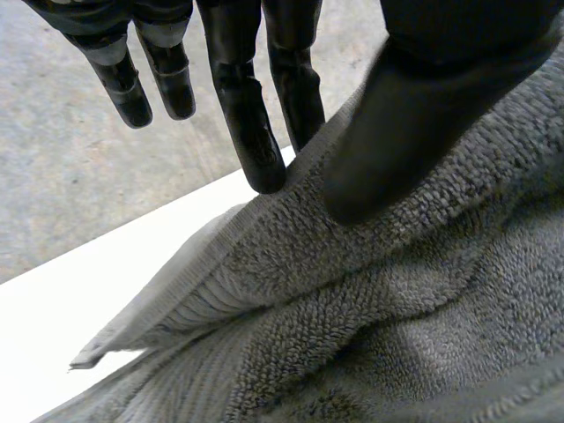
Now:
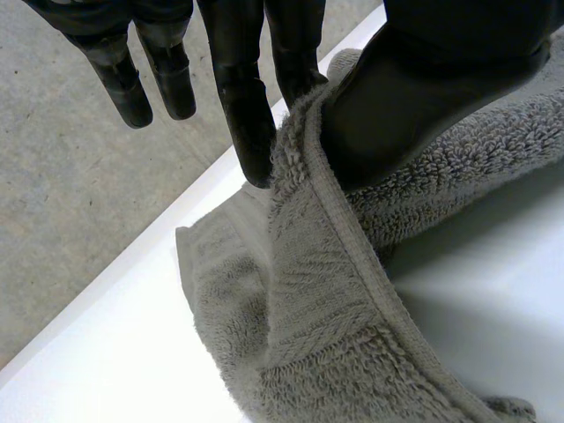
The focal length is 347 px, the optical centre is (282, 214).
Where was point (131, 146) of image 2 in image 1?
[137, 138]
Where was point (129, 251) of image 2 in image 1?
[95, 244]
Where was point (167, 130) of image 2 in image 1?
[180, 134]
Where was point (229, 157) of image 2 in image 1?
[233, 179]
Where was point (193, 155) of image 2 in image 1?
[198, 166]
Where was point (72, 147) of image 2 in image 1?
[76, 120]
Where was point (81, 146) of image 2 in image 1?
[85, 122]
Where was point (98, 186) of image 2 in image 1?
[88, 167]
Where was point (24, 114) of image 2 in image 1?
[38, 72]
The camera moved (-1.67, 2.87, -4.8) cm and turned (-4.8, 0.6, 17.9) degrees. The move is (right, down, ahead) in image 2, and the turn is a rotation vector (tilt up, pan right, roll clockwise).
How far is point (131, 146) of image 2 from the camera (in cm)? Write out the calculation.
In image 1: (137, 138)
Lens distortion: small
With the camera's turn undone = (137, 138) rotated by (4.8, -0.6, -17.9) degrees = (109, 157)
Shift in x = 109 - 131 = -22 px
Pixels from centre = 109 - 282 = -173 px
Depth = (focal length * move right - pixels from centre * move ahead) / shift = (347 * (-1.67) - (-173) * (-4.8)) / (-22) = (-579.49 - 830.4) / (-22) = -1409.89 / (-22) = 64.1 cm
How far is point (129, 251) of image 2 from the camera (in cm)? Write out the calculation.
In image 1: (95, 244)
Lens distortion: small
With the camera's turn undone = (95, 244) rotated by (4.8, -0.6, -17.9) degrees = (106, 272)
Shift in x = 106 - 129 = -23 px
Pixels from centre = 106 - 282 = -176 px
Depth = (focal length * move right - pixels from centre * move ahead) / shift = (347 * (-1.67) - (-176) * (-4.8)) / (-23) = (-579.49 - 844.8) / (-23) = -1424.29 / (-23) = 61.9 cm
